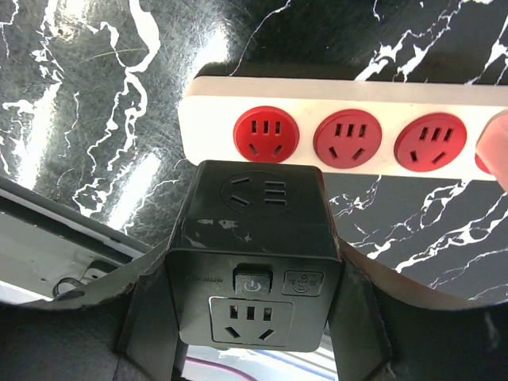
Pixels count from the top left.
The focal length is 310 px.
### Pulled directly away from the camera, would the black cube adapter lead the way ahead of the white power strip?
No

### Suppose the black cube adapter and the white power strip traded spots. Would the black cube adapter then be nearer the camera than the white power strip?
No

